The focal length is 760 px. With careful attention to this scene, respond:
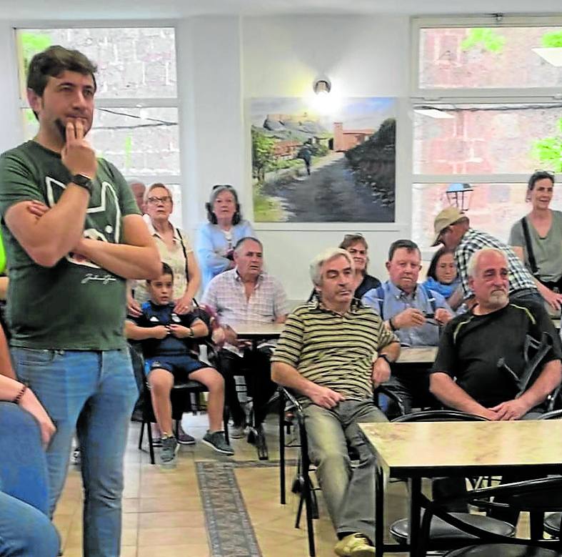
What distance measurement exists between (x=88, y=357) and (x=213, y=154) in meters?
4.41

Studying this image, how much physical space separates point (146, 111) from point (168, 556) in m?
4.30

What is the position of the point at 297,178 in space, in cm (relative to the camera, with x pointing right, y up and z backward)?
(14, 82, -625)

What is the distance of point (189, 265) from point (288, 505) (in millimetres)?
1846

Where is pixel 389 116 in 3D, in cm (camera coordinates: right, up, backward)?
(89, 132, -618)

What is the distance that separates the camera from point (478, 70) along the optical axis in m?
6.27

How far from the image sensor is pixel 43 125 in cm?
183

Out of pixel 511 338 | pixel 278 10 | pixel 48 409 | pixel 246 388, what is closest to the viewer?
pixel 48 409

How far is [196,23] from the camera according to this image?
5.96 meters

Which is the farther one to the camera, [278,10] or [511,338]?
[278,10]

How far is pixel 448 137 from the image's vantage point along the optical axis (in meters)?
6.39

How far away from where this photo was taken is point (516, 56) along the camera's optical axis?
6262 millimetres

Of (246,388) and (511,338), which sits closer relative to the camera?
(511,338)

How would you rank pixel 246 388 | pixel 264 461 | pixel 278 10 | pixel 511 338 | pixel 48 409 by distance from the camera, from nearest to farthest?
1. pixel 48 409
2. pixel 511 338
3. pixel 264 461
4. pixel 246 388
5. pixel 278 10

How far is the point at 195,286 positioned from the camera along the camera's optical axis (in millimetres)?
4711

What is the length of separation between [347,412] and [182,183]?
3.68 meters

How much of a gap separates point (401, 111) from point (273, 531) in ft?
13.2

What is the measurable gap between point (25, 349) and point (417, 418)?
4.14 feet

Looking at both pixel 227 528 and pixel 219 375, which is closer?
pixel 227 528

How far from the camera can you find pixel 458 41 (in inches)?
246

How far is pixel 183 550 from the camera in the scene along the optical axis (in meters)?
2.96

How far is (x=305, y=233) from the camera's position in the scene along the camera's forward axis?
628 cm

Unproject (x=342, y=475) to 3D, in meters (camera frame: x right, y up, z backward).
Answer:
(0.23, -0.74, -2.85)
